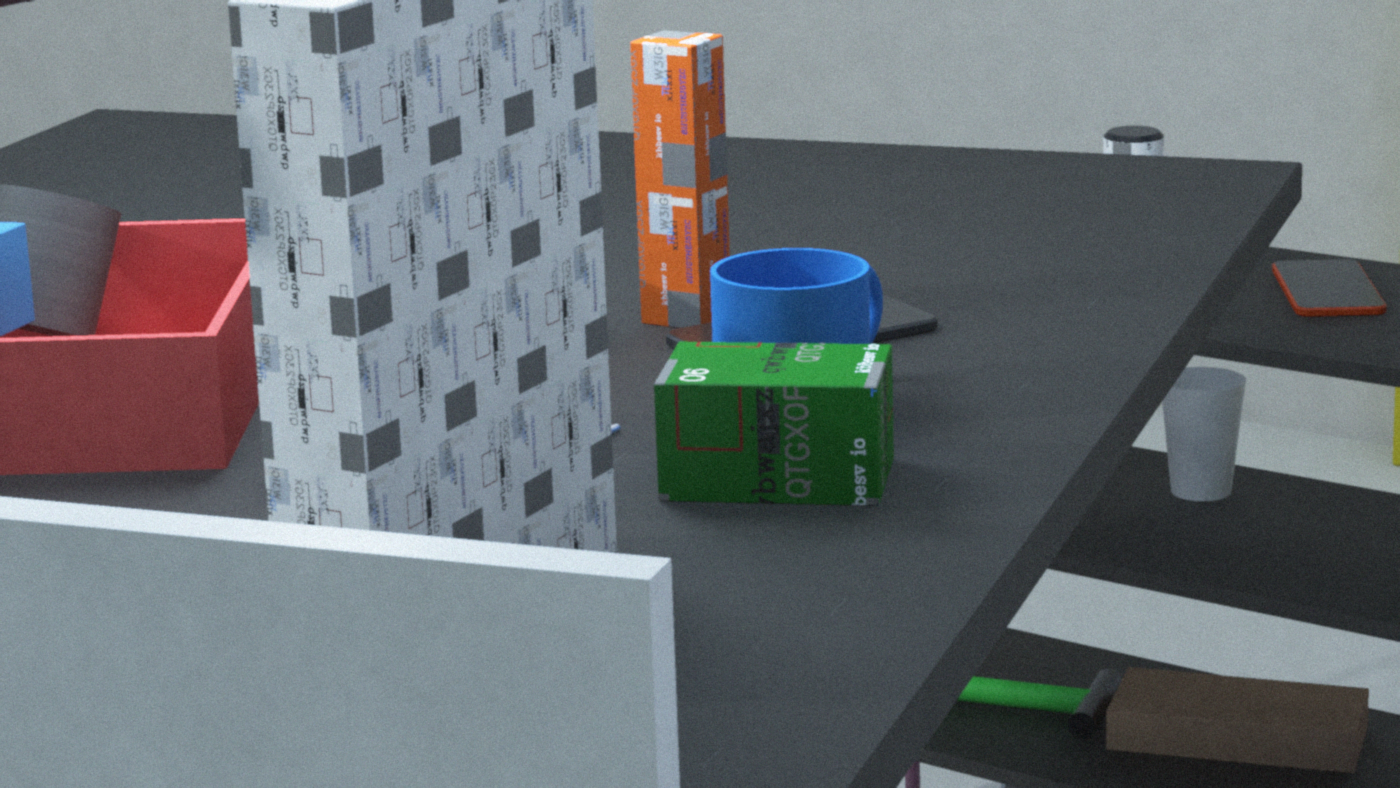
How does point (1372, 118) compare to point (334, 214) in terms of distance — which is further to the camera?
point (1372, 118)

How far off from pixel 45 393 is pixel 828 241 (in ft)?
2.060

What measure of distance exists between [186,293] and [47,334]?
0.088 metres

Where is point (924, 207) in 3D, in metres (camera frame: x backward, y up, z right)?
(-2.187, 0.131, 0.158)

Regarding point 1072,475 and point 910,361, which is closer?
point 1072,475

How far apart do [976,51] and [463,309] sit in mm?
3326

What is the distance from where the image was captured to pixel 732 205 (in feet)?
7.255

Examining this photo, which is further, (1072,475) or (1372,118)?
(1372,118)

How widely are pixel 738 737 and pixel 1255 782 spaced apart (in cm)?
155.5

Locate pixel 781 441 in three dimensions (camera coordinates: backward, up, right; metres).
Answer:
(-1.582, -0.024, 0.042)

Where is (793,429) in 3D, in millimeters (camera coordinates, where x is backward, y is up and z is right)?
(-1579, -18, 48)

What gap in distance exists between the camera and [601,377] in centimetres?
149.4

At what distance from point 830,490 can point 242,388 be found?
1.181 ft

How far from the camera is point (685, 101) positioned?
1.864 meters

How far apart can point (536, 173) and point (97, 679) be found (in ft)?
1.397

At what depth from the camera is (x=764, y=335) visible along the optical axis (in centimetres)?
169.6

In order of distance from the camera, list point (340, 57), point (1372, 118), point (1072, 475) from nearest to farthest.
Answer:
point (340, 57), point (1072, 475), point (1372, 118)

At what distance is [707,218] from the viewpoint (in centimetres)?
189.5

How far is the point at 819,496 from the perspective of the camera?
62.52 inches

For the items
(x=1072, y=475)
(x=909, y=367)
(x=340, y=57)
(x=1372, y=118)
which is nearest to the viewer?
(x=340, y=57)

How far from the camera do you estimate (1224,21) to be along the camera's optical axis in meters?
4.374

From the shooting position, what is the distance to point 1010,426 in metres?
1.704

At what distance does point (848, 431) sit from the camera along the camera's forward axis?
1.575 m
